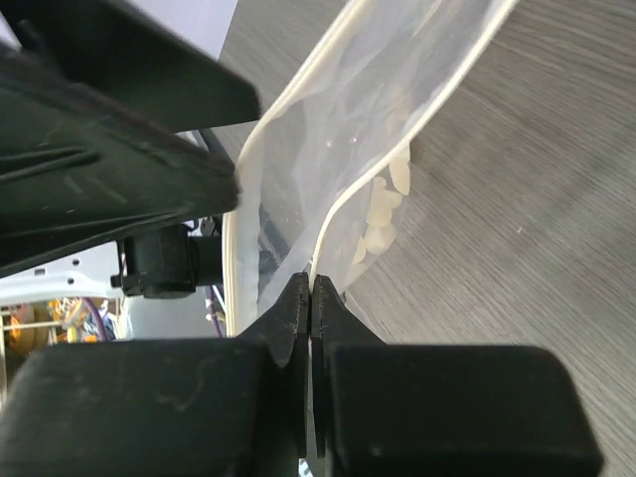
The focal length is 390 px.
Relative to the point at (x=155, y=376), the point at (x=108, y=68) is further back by 10.7 cm.
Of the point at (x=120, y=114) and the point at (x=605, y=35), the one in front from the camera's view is the point at (x=120, y=114).
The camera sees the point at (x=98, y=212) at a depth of 10.4 cm.
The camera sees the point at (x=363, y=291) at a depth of 35.0 cm.
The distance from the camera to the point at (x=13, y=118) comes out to 8.4 cm.
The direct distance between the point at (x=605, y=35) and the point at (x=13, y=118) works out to 27.6 cm.
